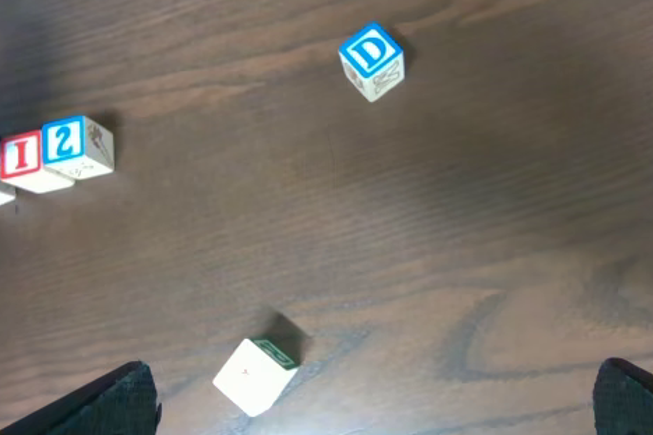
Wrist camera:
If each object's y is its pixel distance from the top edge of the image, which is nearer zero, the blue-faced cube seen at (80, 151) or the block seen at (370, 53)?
The block.
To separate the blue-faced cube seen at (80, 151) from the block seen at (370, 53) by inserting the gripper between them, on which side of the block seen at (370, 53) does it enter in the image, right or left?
Left.
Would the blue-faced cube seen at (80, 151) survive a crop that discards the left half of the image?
No.
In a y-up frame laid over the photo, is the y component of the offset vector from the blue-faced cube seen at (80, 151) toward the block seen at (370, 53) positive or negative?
Positive.
